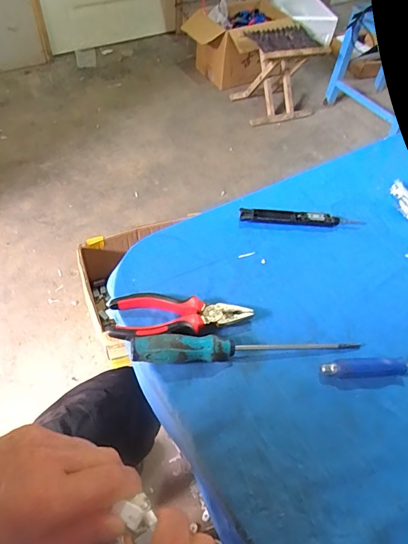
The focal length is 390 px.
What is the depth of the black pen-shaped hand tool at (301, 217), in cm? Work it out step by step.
Edges: (239, 214), (362, 223)
Real size parallel to the image plane ~ 17.2 cm
Apparent size = sqrt((362 - 239)**2 + (223 - 214)**2) = 123 px
Depth = focal length * real size / apparent size = 390 * 17.2 / 123 = 54.5 cm
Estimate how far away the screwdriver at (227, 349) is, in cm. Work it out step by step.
Edges: (130, 347), (360, 347)
Real size parallel to the image plane ~ 24.6 cm
Apparent size = 360 - 130 = 230 px
Depth = focal length * real size / apparent size = 390 * 24.6 / 230 = 41.7 cm
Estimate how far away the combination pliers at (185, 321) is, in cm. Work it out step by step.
Edges: (106, 327), (251, 317)
Real size parallel to the image plane ~ 16.4 cm
Apparent size = sqrt((251 - 106)**2 + (327 - 317)**2) = 145 px
Depth = focal length * real size / apparent size = 390 * 16.4 / 145 = 44.1 cm
